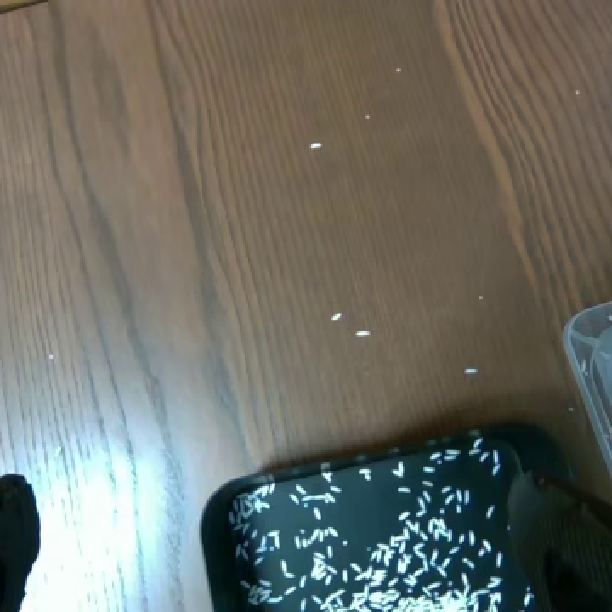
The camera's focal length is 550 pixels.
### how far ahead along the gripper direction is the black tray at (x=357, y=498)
Around 6.4 inches to go.

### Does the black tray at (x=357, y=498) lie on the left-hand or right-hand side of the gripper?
Should be right.

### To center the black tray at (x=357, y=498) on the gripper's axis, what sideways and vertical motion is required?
Move the gripper 2.0 inches to the right and 6.4 inches down.

